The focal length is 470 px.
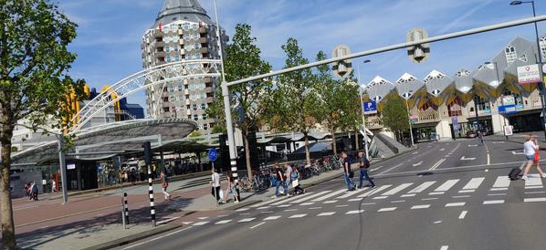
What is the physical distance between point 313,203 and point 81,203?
18.6 m

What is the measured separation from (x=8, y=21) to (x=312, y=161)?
28.1 meters

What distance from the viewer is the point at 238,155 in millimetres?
39721

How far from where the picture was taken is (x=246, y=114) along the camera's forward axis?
2901cm

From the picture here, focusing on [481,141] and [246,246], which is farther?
[481,141]

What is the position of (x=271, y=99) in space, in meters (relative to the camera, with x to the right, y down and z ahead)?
(-0.09, -1.62, 30.11)

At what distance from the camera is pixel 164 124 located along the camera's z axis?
50614 millimetres

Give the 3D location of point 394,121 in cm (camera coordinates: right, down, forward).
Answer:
(1951, -51, 7492)

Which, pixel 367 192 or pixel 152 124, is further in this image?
pixel 152 124

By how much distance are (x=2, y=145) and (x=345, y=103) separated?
35.7 meters

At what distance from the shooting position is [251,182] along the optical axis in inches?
1001

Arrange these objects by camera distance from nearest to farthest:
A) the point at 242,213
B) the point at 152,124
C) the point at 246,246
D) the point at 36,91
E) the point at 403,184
the point at 246,246
the point at 36,91
the point at 242,213
the point at 403,184
the point at 152,124

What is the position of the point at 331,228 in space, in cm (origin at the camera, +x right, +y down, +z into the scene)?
(140, 246, 1111)

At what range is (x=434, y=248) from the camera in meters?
8.04

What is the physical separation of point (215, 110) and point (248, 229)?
63.6 feet

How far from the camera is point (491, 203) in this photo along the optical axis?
1267 cm

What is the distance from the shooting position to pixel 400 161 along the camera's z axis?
40041mm

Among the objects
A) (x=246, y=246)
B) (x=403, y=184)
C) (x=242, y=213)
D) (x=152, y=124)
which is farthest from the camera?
(x=152, y=124)

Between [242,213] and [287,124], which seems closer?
[242,213]

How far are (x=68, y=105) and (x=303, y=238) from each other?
812 centimetres

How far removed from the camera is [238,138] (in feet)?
76.1

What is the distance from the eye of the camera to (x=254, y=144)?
28490mm

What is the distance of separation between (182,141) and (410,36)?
2977cm
